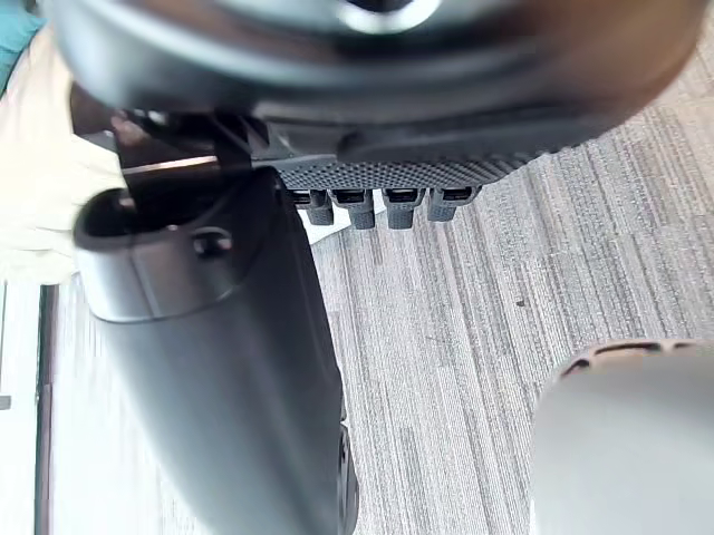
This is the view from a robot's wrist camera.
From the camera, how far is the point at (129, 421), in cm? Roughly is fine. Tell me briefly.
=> The point at (129, 421) sits 105 cm from the camera.
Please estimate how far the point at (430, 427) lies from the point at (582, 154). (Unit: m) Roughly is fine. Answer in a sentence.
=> In the real scene, the point at (430, 427) and the point at (582, 154) are separated by 0.53 m, point to point.
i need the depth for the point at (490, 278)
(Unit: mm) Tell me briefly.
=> The depth of the point at (490, 278) is 591 mm.
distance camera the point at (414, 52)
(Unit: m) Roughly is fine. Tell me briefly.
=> The depth of the point at (414, 52) is 0.04 m.
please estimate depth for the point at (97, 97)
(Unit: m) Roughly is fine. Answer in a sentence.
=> The point at (97, 97) lies at roughly 0.05 m from the camera.
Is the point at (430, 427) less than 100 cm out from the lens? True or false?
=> True.
